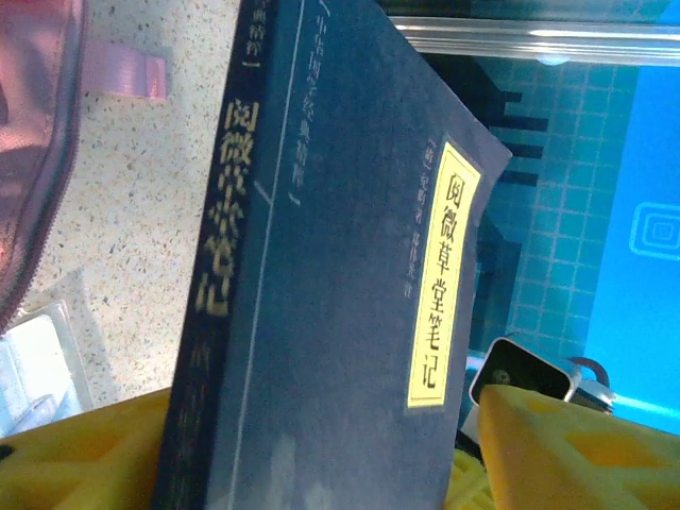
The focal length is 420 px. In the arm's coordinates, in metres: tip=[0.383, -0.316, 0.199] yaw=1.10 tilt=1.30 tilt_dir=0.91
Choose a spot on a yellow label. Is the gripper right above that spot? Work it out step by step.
Yellow label: at (442, 276)
Spot straight below the gripper: (15, 317)
Error right in the picture ≈ 0.049 m
Error up in the picture ≈ 0.001 m
Picture right, in the arm's axes = (cos(yaw), sin(yaw)) = (cos(1.10), sin(1.10)) = (0.454, 0.891)
Picture up, in the arm's axes = (-sin(yaw), cos(yaw)) = (-0.891, 0.454)
Move = error right × picture right + error up × picture up = 0.049 × (0.454, 0.891) + 0.001 × (-0.891, 0.454) = (0.021, 0.044) m
Goal = tip + move = (0.383, -0.316) + (0.021, 0.044) = (0.404, -0.272) m
Length of the move = √(0.021² + 0.044²) = 0.049 m
Lined up (within 0.02 m)? 0.049 ≥ 0.02, so no
